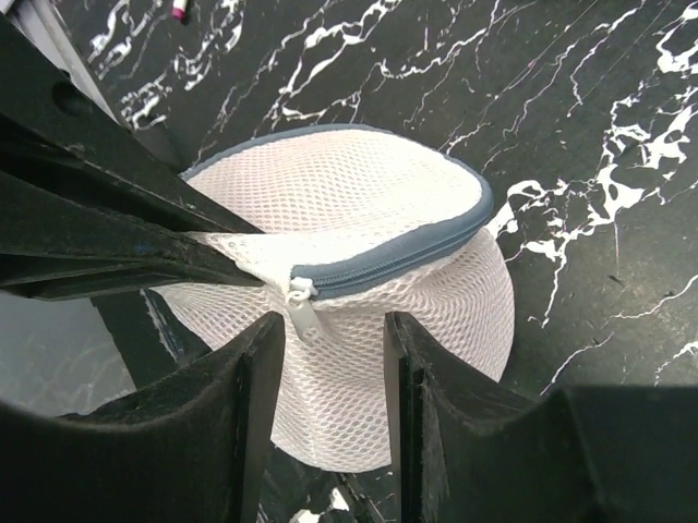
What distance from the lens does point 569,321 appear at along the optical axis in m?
0.269

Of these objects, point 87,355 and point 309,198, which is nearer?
point 309,198

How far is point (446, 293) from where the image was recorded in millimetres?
182

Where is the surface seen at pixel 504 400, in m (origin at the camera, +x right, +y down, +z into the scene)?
(0.026, 0.023, 0.077)

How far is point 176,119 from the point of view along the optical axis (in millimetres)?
444

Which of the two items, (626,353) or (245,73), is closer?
(626,353)

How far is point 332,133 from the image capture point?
0.836ft

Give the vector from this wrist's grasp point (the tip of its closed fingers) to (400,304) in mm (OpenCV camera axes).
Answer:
(23, -4, 12)

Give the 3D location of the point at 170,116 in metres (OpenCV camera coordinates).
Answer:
(-0.167, -0.137, 0.447)

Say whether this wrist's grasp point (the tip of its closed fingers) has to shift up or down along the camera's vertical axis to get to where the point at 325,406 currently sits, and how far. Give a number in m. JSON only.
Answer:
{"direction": "down", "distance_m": 0.042}

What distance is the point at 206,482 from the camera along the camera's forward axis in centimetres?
6.6

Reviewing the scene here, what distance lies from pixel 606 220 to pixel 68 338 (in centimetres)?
47.8

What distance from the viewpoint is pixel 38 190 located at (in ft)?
0.365

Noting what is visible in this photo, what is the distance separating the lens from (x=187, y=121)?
0.437 m

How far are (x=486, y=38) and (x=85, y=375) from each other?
447 millimetres

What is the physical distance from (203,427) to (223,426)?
0.41 inches

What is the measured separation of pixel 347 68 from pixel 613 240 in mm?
229

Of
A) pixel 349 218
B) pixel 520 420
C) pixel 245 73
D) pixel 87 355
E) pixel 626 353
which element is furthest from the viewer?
pixel 87 355

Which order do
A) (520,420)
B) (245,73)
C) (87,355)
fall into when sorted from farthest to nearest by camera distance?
(87,355)
(245,73)
(520,420)

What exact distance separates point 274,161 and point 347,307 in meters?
0.104

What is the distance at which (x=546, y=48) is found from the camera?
301mm

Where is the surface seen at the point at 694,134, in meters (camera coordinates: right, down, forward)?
(0.191, -0.070, 0.256)

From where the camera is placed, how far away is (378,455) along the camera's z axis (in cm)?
21.3

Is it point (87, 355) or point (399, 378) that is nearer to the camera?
point (399, 378)

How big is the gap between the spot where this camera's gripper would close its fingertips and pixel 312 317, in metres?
0.007

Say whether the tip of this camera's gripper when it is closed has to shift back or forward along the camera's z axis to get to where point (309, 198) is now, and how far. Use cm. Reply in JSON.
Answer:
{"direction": "forward", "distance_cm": 5.3}

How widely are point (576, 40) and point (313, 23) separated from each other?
20.4 centimetres
